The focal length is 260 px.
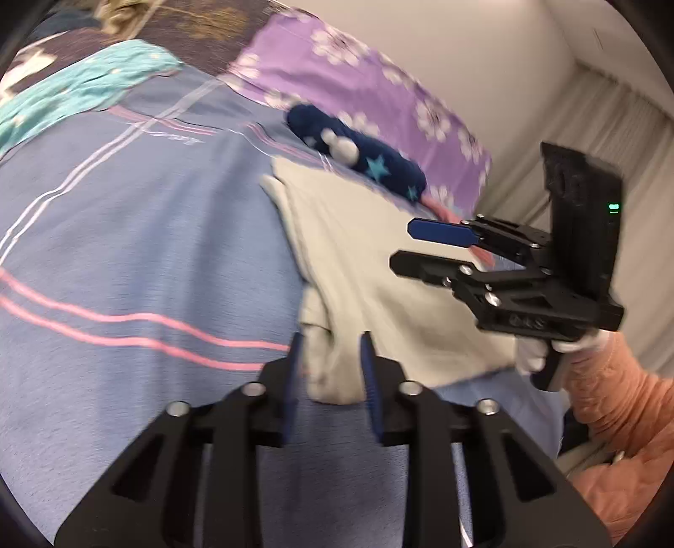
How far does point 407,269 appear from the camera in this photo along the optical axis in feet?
0.553

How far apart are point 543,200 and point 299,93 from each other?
1.449 metres

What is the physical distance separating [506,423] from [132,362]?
144 millimetres

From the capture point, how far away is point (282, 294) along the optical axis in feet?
0.515

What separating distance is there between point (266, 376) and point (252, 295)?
0.211ft

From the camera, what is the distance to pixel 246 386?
79 millimetres

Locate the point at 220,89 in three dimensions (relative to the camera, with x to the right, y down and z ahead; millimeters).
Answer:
(-228, -366, 379)

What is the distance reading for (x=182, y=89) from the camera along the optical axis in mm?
299

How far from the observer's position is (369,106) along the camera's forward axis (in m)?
0.924

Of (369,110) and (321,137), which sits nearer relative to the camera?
(321,137)

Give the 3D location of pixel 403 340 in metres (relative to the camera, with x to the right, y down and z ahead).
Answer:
(0.053, 0.051, 0.191)

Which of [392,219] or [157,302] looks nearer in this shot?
[157,302]

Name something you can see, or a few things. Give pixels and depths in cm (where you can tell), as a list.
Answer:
- orange sleeve (610,400)
- cream garment (379,274): 22.3 cm
- blue plaid bedspread (126,252): 11.1 cm

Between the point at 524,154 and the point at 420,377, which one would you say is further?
the point at 524,154

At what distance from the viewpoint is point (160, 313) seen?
102 millimetres

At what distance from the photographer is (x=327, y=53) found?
762mm

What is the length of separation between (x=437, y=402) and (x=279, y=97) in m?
0.997

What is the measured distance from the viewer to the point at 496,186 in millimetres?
1439
